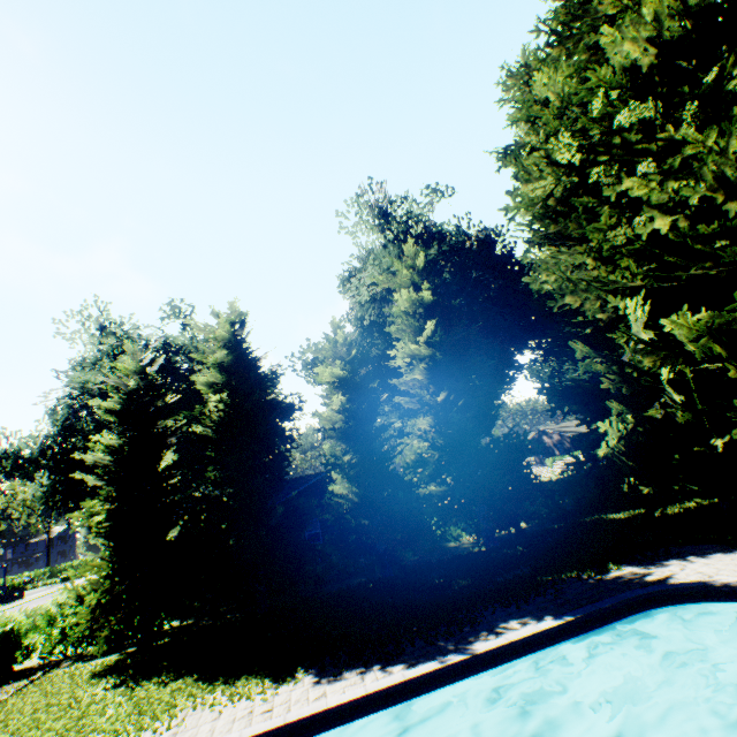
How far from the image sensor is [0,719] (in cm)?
1038

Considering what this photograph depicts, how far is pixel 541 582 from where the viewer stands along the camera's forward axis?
1155 centimetres

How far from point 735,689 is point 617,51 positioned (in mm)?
20061

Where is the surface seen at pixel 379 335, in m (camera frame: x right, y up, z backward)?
(0.91, 2.72, -30.53)

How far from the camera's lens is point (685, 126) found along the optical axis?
1186cm

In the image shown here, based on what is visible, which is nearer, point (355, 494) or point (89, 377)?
point (355, 494)

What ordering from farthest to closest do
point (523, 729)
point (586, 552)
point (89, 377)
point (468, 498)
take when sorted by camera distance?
1. point (89, 377)
2. point (468, 498)
3. point (586, 552)
4. point (523, 729)

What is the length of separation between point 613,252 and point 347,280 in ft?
83.4

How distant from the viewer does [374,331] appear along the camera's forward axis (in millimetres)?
30438

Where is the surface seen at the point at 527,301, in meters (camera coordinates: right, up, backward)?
(14.90, 6.30, -34.44)

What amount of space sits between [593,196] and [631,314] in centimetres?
674

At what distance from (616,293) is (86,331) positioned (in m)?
34.8

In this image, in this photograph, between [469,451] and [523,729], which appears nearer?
[523,729]

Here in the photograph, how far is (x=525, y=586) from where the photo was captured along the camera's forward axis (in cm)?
1145

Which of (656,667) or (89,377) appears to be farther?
(89,377)

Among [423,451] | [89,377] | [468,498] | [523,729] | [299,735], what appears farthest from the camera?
[89,377]

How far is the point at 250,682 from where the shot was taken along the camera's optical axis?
30.2 ft

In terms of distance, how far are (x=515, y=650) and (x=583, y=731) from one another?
6.81ft

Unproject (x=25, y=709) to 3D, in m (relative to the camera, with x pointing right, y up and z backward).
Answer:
(-9.85, -9.82, -10.59)

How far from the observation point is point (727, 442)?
12320 mm

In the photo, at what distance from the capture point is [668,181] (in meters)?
11.9

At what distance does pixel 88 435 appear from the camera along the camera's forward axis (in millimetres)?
27672

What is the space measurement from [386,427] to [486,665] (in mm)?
9939
